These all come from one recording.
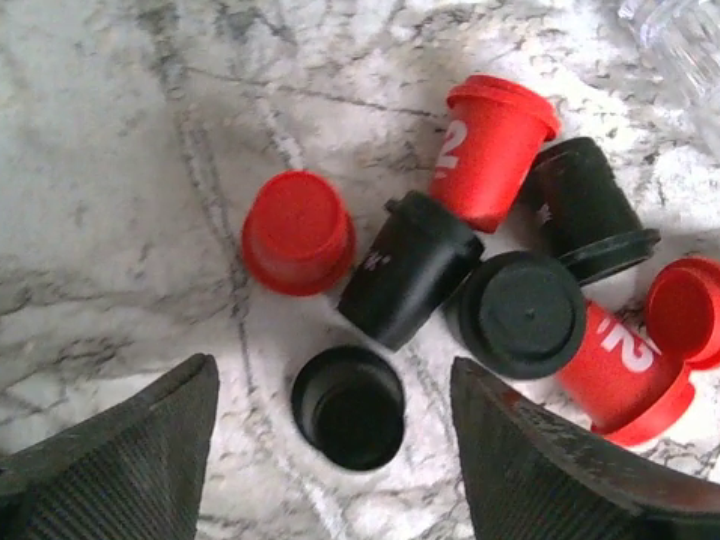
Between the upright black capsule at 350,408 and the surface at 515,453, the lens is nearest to the surface at 515,453.
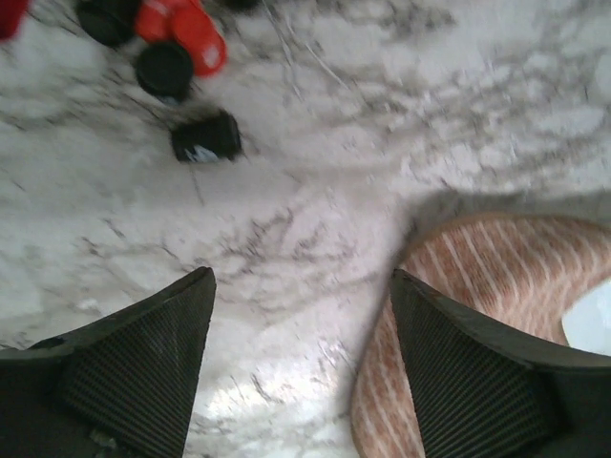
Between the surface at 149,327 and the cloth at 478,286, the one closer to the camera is the surface at 149,327.
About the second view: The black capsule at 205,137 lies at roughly 0.24 m from the camera.
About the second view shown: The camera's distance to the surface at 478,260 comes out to 0.25 m.
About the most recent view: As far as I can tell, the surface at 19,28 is 0.25 m from the camera.
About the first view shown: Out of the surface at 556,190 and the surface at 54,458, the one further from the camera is the surface at 556,190.
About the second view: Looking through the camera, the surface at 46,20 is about 0.25 m away.
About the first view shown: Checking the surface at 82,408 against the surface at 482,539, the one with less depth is the surface at 482,539.
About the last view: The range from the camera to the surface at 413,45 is 0.30 m.
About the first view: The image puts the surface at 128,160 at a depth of 0.19 m.
